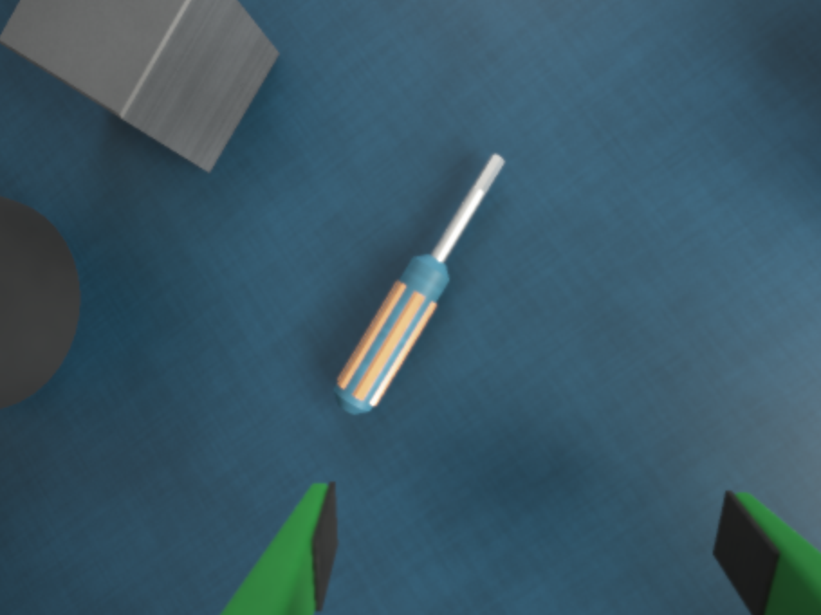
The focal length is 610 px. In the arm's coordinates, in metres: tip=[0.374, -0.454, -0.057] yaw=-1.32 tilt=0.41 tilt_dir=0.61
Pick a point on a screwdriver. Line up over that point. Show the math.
Screwdriver: pixel (406, 311)
Spot straight below the gripper: (527, 486)
Offset right in the image ~ -0.030 m
Offset up in the image ~ 0.044 m
Image right, in the arm's axes = (cos(yaw), sin(yaw)) = (cos(-1.32), sin(-1.32)) = (0.248, -0.969)
Image up, in the arm's axes = (-sin(yaw), cos(yaw)) = (0.969, 0.248)
Move = offset right * image right + offset up * image up = -0.030 * (0.248, -0.969) + 0.044 * (0.969, 0.248) = (0.035, 0.040) m
Goal = tip + move = (0.374, -0.454) + (0.035, 0.040) = (0.409, -0.414) m
Length of the move = sqrt(0.035**2 + 0.040**2) = 0.053 m
Lined up before the move (within 0.02 m)? 0.053 >= 0.02, so no
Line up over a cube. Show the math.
Cube: pixel (143, 33)
Spot straight below the gripper: (527, 486)
Offset right in the image ~ -0.087 m
Offset up in the image ~ 0.105 m
Image right, in the arm's axes = (cos(yaw), sin(yaw)) = (cos(-1.32), sin(-1.32)) = (0.248, -0.969)
Image up, in the arm's axes = (-sin(yaw), cos(yaw)) = (0.969, 0.248)
Move = offset right * image right + offset up * image up = -0.087 * (0.248, -0.969) + 0.105 * (0.969, 0.248) = (0.080, 0.110) m
Goal = tip + move = (0.374, -0.454) + (0.080, 0.110) = (0.454, -0.344) m
Length of the move = sqrt(0.080**2 + 0.110**2) = 0.136 m
Lined up before the move (within 0.02 m)? 0.136 >= 0.02, so no
